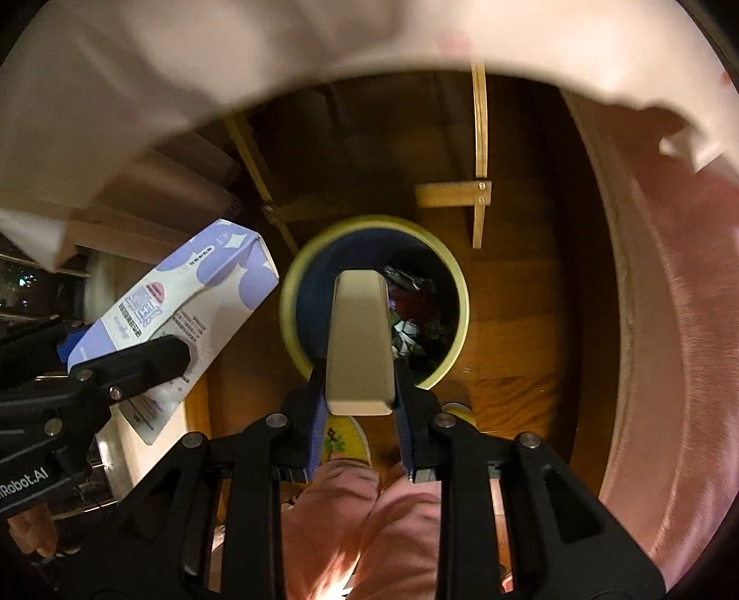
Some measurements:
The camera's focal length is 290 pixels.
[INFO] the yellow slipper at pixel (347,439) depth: 53 centimetres
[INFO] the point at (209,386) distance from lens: 69 centimetres
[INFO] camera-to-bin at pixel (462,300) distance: 34 centimetres
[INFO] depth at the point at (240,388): 67 centimetres
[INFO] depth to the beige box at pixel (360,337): 12 centimetres
